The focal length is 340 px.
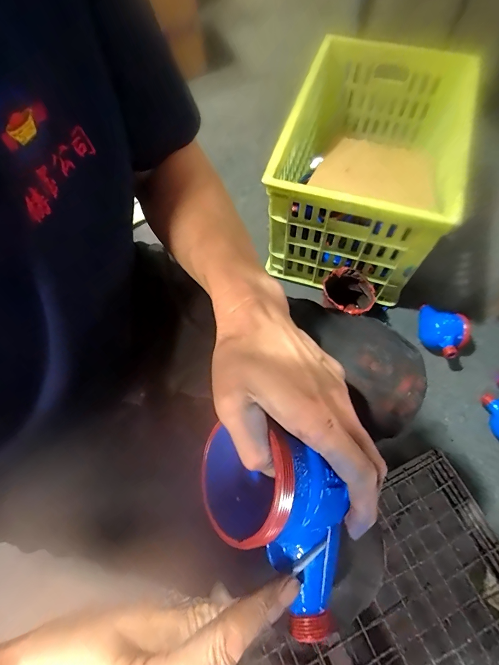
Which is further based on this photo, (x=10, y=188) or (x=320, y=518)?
(x=320, y=518)

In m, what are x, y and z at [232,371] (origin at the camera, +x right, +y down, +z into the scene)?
(-0.010, 0.024, 0.210)

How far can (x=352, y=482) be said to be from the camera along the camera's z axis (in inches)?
7.64

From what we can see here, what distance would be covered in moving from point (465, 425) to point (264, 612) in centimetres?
69.5

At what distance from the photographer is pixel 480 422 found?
70.7 cm

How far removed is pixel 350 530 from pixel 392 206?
21.43 inches

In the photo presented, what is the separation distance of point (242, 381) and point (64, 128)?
0.577ft

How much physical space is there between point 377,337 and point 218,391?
6.80 inches

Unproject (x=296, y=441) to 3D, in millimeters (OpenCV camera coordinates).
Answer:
(28, 65, 203)

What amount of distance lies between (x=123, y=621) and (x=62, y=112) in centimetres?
27.7

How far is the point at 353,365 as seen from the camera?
28.8 cm

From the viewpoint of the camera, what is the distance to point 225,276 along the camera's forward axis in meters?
0.244

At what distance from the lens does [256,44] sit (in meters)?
1.122

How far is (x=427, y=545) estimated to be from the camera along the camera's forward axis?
532 millimetres

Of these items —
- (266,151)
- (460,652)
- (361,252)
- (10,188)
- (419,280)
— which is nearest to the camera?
(10,188)

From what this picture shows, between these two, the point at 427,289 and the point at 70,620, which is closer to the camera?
the point at 70,620

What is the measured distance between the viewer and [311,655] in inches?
19.38

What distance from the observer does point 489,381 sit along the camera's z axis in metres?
0.735

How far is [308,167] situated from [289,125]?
277 millimetres

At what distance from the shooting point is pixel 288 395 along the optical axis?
0.649 ft

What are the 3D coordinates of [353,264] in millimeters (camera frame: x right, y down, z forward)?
(235, -152, 769)

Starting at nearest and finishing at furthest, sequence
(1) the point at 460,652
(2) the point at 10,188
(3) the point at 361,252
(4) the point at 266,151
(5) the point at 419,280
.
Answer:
(2) the point at 10,188 < (1) the point at 460,652 < (3) the point at 361,252 < (5) the point at 419,280 < (4) the point at 266,151
